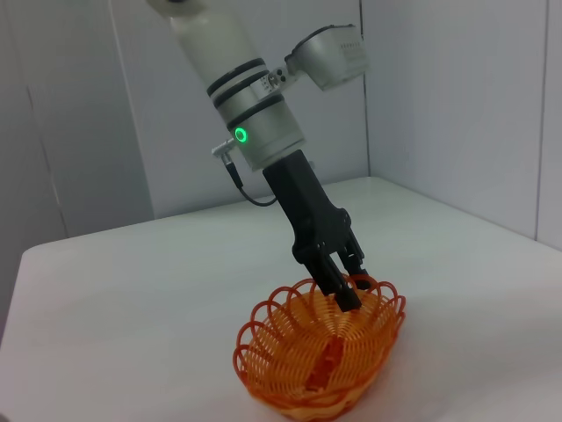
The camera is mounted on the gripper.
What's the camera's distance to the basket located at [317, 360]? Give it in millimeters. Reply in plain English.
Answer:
The camera sees the basket located at [317, 360] at a depth of 445 millimeters.
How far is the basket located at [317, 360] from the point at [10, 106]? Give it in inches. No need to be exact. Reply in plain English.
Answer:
The real-world distance between the basket located at [317, 360] and the point at [10, 106] is approximately 37 inches.
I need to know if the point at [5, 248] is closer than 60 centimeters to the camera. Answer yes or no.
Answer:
No.
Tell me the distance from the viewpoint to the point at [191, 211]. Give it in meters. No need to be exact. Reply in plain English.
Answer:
The estimated depth of the point at [191, 211] from the camera is 0.91 meters.
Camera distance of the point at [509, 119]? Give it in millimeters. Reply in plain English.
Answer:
Measured from the camera, the point at [509, 119] is 639 millimeters away.
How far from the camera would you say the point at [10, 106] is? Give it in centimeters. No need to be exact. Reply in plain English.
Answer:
Looking through the camera, the point at [10, 106] is about 111 centimeters away.
